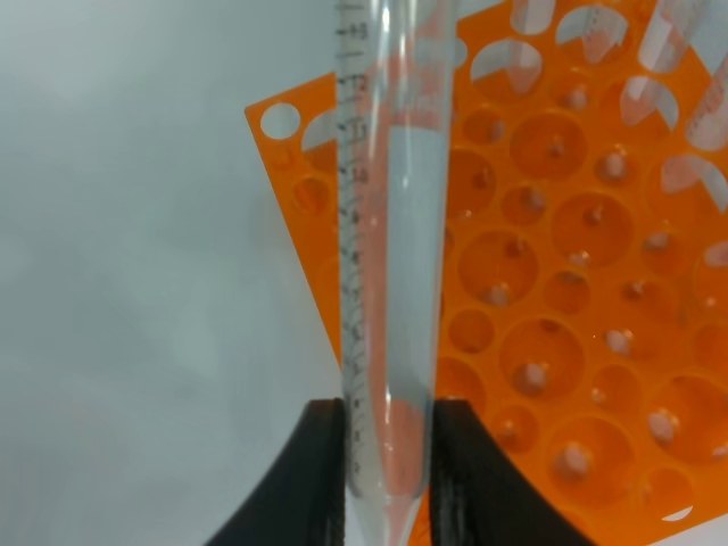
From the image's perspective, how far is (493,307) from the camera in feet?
0.82

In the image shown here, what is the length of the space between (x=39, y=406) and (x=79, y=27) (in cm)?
19.4

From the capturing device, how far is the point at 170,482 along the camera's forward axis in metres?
0.29

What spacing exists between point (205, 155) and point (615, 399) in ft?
0.70

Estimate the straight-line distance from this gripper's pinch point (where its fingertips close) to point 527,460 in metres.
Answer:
0.13

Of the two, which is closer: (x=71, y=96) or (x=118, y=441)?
(x=118, y=441)

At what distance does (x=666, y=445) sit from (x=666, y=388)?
15.7 cm

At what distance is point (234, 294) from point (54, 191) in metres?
0.10

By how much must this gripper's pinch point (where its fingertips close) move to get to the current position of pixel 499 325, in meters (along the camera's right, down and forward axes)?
(0.045, -0.013, 0.127)

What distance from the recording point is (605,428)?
23.8 centimetres

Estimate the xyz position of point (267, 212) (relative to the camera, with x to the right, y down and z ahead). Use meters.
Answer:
(-0.044, -0.031, 0.321)

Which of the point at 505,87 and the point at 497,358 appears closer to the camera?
the point at 497,358

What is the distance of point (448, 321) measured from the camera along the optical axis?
25.1 cm

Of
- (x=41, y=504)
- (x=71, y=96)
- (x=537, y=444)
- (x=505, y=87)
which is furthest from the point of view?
(x=71, y=96)

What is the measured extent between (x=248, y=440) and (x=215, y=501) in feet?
0.09

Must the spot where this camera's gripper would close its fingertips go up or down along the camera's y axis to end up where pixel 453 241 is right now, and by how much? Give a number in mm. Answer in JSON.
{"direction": "up", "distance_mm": 44}

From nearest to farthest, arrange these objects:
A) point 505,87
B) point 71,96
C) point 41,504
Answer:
1. point 41,504
2. point 505,87
3. point 71,96

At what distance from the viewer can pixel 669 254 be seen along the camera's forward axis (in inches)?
10.32

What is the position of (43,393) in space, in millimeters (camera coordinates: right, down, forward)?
(-140, 51, 306)

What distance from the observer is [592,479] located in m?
0.23

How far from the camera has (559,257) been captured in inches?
9.90

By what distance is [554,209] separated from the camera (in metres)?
0.26

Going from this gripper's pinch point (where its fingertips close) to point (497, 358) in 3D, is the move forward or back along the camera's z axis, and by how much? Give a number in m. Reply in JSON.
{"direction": "forward", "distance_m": 0.123}

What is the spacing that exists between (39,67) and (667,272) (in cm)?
31.3

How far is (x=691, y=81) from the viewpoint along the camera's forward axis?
10.34 inches

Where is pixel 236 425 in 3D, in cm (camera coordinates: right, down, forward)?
(-5.4, 6.4, 29.5)

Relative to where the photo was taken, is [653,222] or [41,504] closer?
[41,504]
